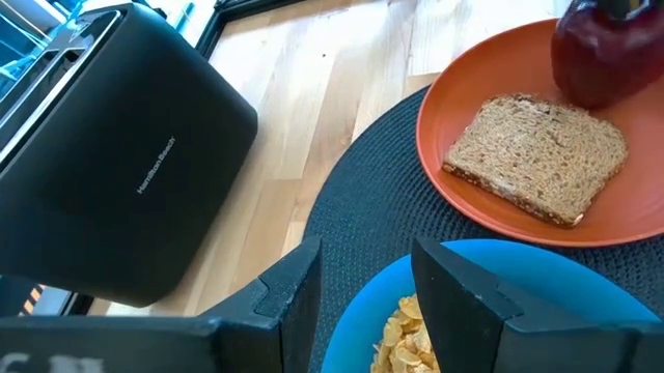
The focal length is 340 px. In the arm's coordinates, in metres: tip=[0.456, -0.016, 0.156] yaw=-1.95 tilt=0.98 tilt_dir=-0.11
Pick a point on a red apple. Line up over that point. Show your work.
Red apple: at (597, 52)
Going straight down, the gripper lands at: (436, 331)
Gap right in the picture ≈ 0.133 m
Gap up in the picture ≈ 0.139 m
Picture right, in the arm's axes = (cos(yaw), sin(yaw)) = (cos(-1.95), sin(-1.95)) = (-0.370, -0.929)
Picture up, in the arm's axes = (-sin(yaw), cos(yaw)) = (0.929, -0.370)
Move = gap right * picture right + gap up * picture up = 0.133 * (-0.370, -0.929) + 0.139 * (0.929, -0.370) = (0.080, -0.175) m
Target = tip + move = (0.456, -0.016) + (0.080, -0.175) = (0.536, -0.191) m
Distance to move = sqrt(0.080^2 + (-0.175)^2) = 0.192 m
Lined up before moving (within 0.02 m)? 0.192 >= 0.02, so no
